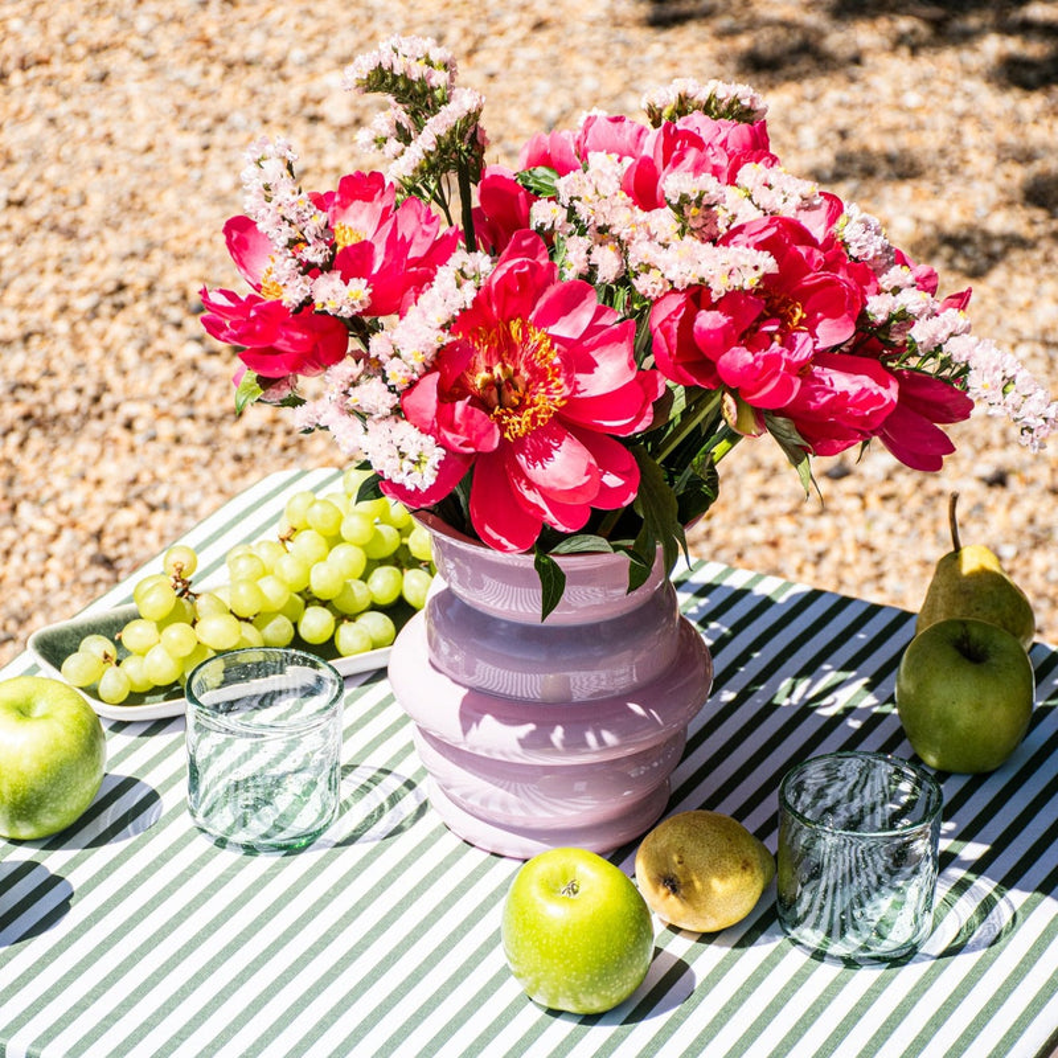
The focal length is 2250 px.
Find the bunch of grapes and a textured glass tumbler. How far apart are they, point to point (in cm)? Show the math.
Bunch of grapes: pixel (270, 594), depth ≈ 126.8 cm
Textured glass tumbler: pixel (857, 856), depth ≈ 106.9 cm
Gap in the image plane ≈ 32.5 cm
Depth gap = 126.8 - 106.9 = 19.9 cm
Straight-line distance = √(gap in the image plane² + depth gap²) = √(32.5² + 19.9²) = 38.1 cm
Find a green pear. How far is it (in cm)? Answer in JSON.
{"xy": [975, 590], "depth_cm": 128.2}
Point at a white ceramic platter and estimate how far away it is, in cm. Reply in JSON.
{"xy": [162, 698], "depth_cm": 124.1}
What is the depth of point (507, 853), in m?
1.149
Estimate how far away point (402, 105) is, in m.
1.038
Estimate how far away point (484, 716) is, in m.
1.095
